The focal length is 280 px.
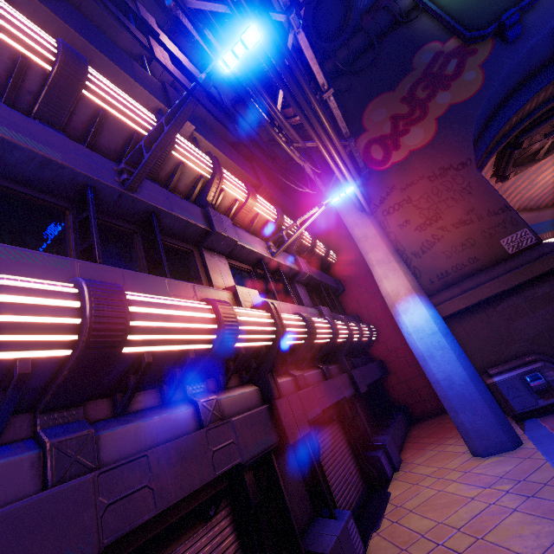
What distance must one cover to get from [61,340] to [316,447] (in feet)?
18.0

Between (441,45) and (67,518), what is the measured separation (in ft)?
63.5

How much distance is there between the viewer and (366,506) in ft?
22.2

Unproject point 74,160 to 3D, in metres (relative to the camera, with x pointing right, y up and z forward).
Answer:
(-3.12, 1.79, 4.26)

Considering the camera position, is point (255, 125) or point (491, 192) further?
point (255, 125)

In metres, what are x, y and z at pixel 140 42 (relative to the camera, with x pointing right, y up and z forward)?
(-1.28, 2.21, 2.61)

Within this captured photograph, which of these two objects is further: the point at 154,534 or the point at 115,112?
the point at 115,112

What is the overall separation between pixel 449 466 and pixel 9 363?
9.21 meters

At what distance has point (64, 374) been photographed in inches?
102

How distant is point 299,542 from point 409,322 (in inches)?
241

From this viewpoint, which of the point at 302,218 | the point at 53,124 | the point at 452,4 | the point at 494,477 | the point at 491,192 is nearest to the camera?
the point at 53,124

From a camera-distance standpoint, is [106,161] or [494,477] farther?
[494,477]

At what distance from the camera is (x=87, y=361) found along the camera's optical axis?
2.64 m

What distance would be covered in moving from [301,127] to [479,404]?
32.7 ft

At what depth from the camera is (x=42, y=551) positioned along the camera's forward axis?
2.04 m

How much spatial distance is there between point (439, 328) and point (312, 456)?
16.3 ft

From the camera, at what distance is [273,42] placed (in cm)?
561

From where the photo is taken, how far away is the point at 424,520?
17.6 feet

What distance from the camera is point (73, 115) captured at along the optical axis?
4.92 m

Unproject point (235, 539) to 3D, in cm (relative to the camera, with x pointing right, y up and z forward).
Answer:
(-59, -367, 387)

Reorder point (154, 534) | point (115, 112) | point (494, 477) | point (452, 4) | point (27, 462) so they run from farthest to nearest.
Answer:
point (452, 4) > point (494, 477) > point (115, 112) > point (154, 534) > point (27, 462)

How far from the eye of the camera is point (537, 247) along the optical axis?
9.96m

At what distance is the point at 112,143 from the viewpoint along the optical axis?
5562 mm
